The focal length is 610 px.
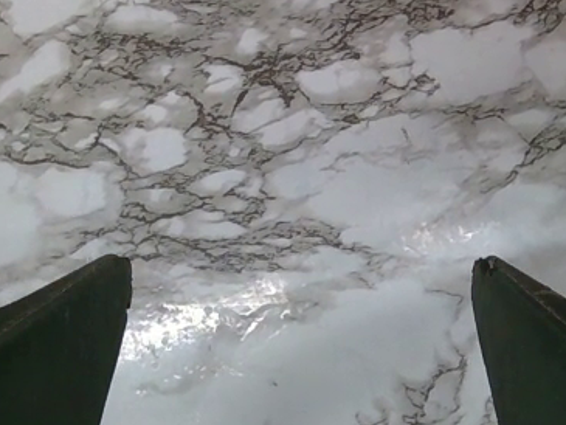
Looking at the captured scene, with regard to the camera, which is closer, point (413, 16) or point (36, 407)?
point (36, 407)

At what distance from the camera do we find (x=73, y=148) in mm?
290

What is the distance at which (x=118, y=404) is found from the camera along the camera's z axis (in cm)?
26.7

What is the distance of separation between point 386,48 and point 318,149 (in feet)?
0.207

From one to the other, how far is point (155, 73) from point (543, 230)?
20.1 cm

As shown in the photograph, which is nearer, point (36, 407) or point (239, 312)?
point (36, 407)

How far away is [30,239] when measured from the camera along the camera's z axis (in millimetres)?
282

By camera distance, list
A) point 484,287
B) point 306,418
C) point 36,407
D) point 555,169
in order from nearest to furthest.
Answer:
point 36,407 < point 484,287 < point 306,418 < point 555,169

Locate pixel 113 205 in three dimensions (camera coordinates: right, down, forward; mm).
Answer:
(-77, -3, 285)

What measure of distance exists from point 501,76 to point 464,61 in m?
0.020

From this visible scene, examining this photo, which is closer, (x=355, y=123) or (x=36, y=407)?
(x=36, y=407)

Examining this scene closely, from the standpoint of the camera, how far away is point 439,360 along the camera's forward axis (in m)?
0.269

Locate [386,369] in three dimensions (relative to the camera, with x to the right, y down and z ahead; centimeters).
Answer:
(4.6, 7.0, 26.9)

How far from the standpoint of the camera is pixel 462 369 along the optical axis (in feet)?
0.880

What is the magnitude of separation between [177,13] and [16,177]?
4.33 inches

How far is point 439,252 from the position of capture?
0.914 ft

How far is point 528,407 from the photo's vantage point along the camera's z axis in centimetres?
11.0

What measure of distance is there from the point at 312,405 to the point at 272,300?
0.161ft

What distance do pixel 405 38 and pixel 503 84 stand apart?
0.054 meters

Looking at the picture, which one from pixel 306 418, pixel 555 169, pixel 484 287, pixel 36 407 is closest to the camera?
pixel 36 407

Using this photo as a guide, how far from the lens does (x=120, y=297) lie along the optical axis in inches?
5.85

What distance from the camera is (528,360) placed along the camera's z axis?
109 millimetres

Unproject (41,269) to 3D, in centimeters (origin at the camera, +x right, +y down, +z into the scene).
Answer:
(-10.8, 2.5, 27.9)
